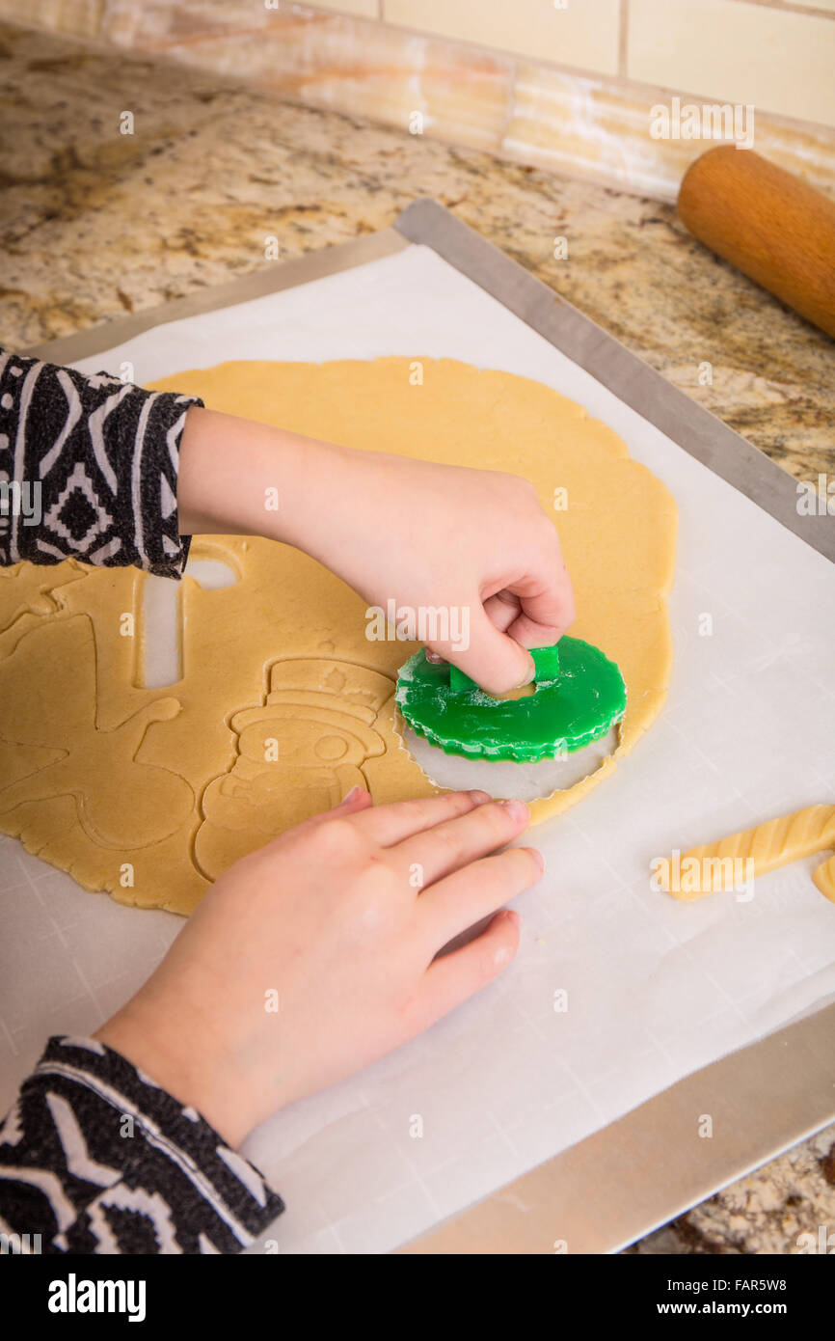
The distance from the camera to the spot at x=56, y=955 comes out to 59.8 centimetres.
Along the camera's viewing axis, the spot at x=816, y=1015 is 57.1 centimetres out.
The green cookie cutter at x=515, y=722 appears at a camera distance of 64.3 centimetres.
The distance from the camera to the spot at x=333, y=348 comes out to 83.1 centimetres.
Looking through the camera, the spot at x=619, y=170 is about 93.8 centimetres away.
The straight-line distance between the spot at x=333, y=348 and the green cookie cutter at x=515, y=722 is 26.2 centimetres.
